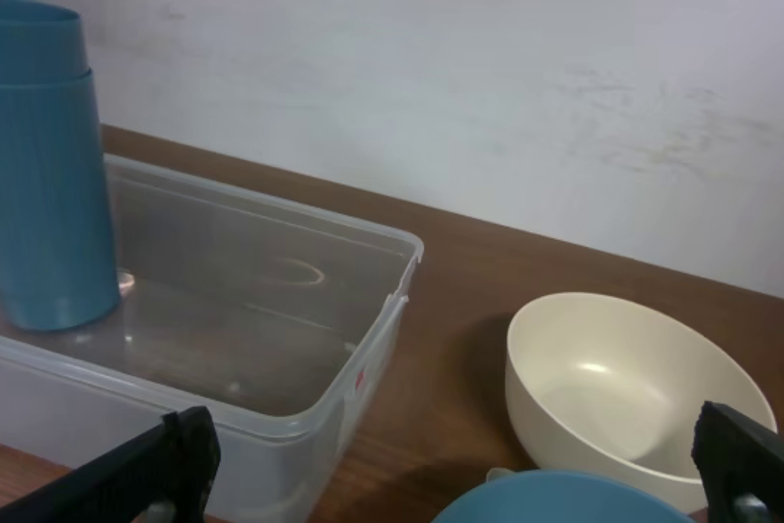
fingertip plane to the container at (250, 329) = 23.9 centimetres.
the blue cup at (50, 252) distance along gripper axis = 19.8 centimetres.
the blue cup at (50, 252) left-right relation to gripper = Left.
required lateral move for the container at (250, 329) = Left.
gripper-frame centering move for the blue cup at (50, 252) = Left: 25.2 centimetres, down: 4.8 centimetres.
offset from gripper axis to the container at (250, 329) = Left: 15.3 centimetres, down: 13.1 centimetres.
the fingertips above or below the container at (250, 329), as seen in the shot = Below.
